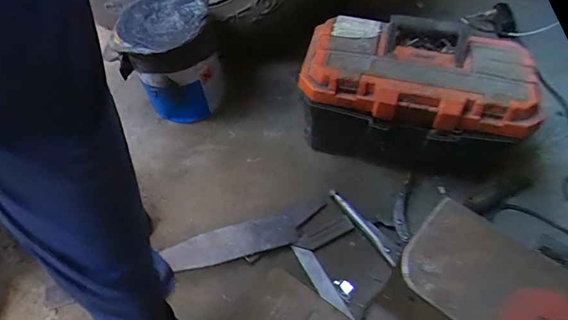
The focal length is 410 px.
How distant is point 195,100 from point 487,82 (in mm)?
534

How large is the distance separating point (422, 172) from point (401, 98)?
16.3 cm

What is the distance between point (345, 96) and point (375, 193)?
21.4 centimetres

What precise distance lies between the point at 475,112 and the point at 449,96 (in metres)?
0.049

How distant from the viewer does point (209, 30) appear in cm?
86.4

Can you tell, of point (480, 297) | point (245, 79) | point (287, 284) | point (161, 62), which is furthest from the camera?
point (245, 79)

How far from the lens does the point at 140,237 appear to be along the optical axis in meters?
0.382

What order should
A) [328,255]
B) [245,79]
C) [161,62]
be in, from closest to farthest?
[328,255], [161,62], [245,79]

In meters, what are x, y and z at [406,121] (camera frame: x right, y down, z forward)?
(0.201, -0.064, 0.683)

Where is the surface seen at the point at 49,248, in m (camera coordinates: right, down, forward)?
(-0.177, 0.067, 0.314)

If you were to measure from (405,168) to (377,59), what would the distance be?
203 millimetres

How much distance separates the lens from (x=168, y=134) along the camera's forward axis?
0.860 m

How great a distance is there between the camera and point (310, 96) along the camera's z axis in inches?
28.10

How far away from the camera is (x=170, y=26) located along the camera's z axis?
76.6 cm

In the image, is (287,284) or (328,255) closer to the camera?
(287,284)

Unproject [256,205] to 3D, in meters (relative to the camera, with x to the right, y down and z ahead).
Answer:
(-0.050, 0.082, 0.752)

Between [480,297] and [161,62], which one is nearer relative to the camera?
[480,297]

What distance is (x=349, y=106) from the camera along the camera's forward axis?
698mm

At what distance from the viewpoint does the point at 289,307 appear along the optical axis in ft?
2.032

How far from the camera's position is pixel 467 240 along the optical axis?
0.449 m

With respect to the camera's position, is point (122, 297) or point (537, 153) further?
point (537, 153)

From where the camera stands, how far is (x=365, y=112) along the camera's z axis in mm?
689

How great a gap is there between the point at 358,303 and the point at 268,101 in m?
0.460
